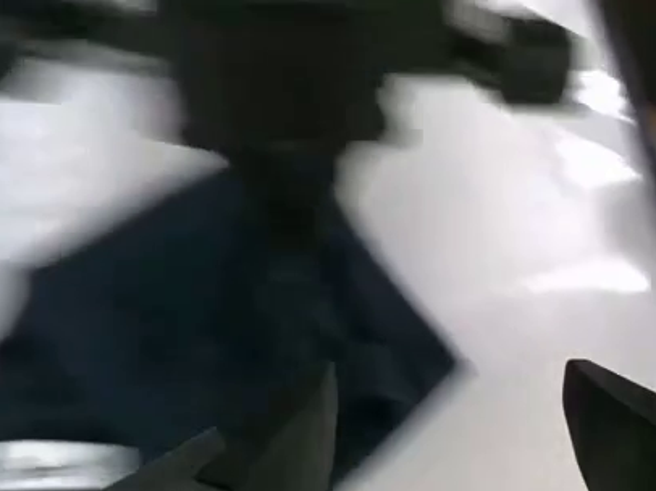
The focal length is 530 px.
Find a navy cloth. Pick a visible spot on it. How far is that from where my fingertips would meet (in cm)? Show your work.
Where the fingertips would meet: pixel (450, 387), depth ~ 11.0 cm
Navy cloth: pixel (183, 317), depth ~ 25.2 cm
Forward = object depth - fingertip depth = 25.2 - 11.0 = 14.2 cm
Right of the fingertips ~ -11.5 cm
Down from the fingertips ~ -0.9 cm
Total distance = sqrt(forward**2 + right**2 + down**2) = sqrt(14.2**2 + (-11.5)**2 + (-0.9)**2) = 18.3 cm
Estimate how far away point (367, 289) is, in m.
0.290
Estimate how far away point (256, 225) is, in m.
0.274
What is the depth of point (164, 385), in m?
0.242
